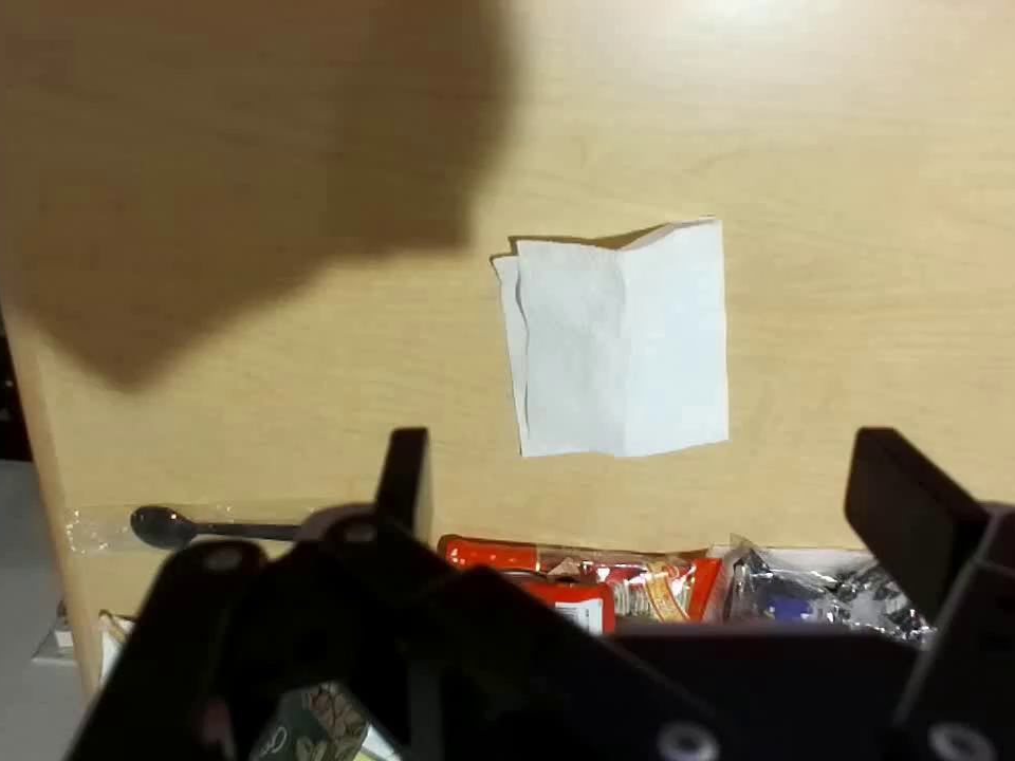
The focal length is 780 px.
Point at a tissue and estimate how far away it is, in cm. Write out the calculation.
Position in the image: (622, 344)
Opposite edges: (508, 354), (726, 331)
Size in pixels = √((726 - 508)² + (354 - 331)²) = 219 px
Actual size ≈ 13.6 cm
Depth = focal length · actual size / size in pixels = 780 · 13.6 / 219 = 48.4 cm
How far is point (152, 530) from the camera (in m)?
0.551
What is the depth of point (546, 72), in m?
0.411
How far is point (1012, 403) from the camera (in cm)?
50.8
